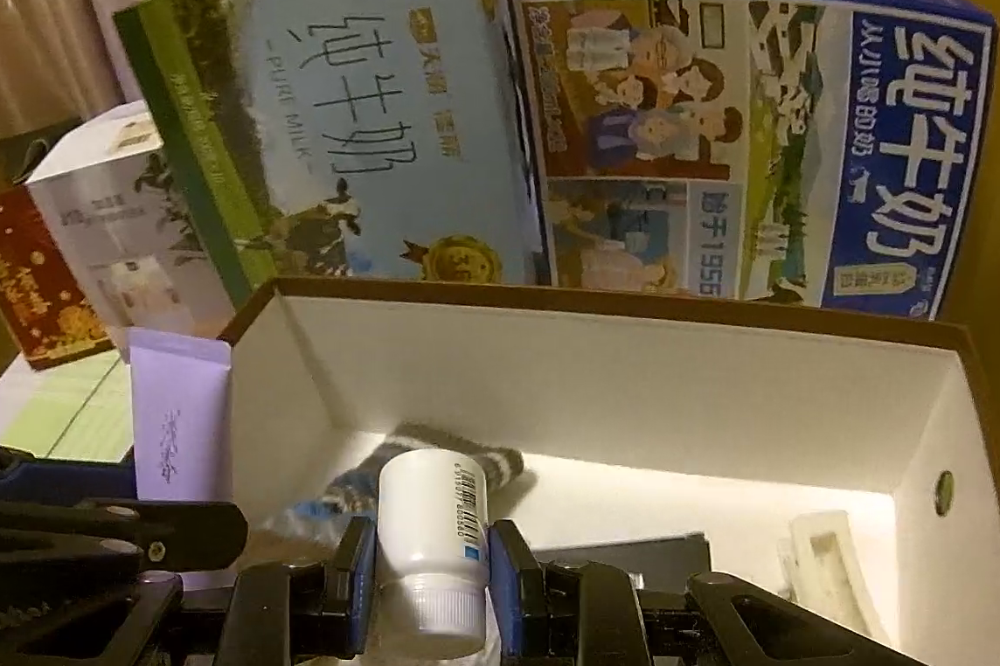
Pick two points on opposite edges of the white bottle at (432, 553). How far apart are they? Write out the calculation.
Physical size ≈ 4.6 cm
Edges: (432, 448), (432, 659)
Apparent size = 659 - 448 = 211 px
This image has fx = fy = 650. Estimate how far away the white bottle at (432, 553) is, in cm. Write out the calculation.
Distance = focal length * physical size / apparent size = 650 * 4.6 / 211 = 14.2 cm
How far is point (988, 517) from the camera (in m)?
0.17
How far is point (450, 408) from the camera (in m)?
0.35
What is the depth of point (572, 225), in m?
0.39
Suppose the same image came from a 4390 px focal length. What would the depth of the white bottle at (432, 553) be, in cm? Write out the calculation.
Distance = focal length * physical size / apparent size = 4390 * 4.6 / 211 = 95.7 cm
